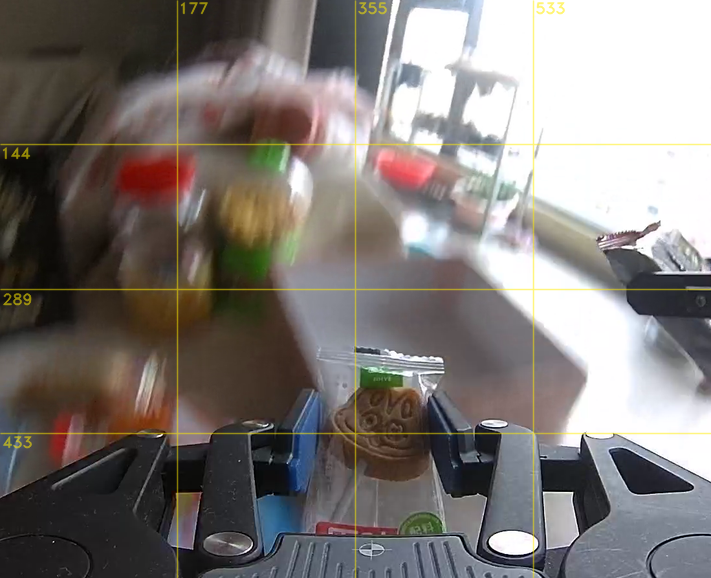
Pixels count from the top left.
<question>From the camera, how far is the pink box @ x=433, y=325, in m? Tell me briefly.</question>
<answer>Its depth is about 0.47m.</answer>
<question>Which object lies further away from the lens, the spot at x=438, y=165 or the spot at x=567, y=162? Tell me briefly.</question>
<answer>It would be the spot at x=438, y=165.</answer>
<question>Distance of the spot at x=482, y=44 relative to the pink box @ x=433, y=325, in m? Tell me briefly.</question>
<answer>Just about 2.62m.</answer>
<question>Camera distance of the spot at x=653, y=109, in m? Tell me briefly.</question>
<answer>About 1.91m.</answer>
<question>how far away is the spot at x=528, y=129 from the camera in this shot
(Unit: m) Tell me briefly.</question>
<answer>The camera is 2.18m from the spot at x=528, y=129.</answer>
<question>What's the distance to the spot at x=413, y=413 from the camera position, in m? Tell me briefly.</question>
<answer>0.14m.</answer>
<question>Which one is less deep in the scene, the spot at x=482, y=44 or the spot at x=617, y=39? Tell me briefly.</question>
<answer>Going with the spot at x=617, y=39.</answer>
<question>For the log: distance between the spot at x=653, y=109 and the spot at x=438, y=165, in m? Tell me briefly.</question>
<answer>Around 1.31m, point to point.</answer>
